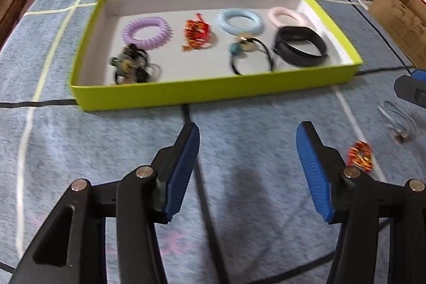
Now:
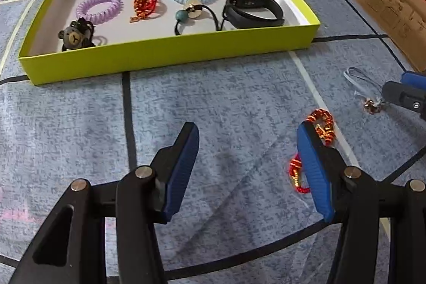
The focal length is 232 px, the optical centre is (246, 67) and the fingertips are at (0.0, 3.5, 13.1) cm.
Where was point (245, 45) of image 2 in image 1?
[296, 82]
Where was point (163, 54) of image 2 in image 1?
[223, 90]
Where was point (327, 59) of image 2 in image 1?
[365, 93]
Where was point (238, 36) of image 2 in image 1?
[294, 76]
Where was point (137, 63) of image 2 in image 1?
[198, 97]
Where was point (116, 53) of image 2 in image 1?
[181, 89]
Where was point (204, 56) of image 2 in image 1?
[259, 92]
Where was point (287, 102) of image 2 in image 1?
[333, 134]
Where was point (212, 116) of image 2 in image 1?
[271, 149]
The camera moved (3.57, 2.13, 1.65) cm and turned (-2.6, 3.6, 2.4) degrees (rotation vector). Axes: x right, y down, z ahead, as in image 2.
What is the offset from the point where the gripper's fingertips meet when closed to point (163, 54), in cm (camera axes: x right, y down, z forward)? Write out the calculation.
Same point in image 1: (223, 90)
Lens distortion: too large to triangulate
Depth by eye ~ 16.9 cm
Right of the camera ~ -6.4 cm
Down from the camera ~ -1.0 cm
From the fingertips = (right, down, depth) - fingertips = (-6.4, -1.0, 16.9) - (0.0, 3.5, 13.1) = (-6.4, -4.5, 3.8) cm
Between the fingers? no
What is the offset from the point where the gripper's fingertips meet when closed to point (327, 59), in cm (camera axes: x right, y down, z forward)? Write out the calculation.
Same point in image 1: (365, 93)
Lens distortion: too large to triangulate
Depth by eye ~ 23.0 cm
Right of the camera ~ 8.4 cm
Down from the camera ~ -0.8 cm
From the fingertips = (right, down, depth) - fingertips = (8.4, -0.8, 23.0) - (0.0, 3.5, 13.1) = (8.4, -4.3, 9.9) cm
Between the fingers? no
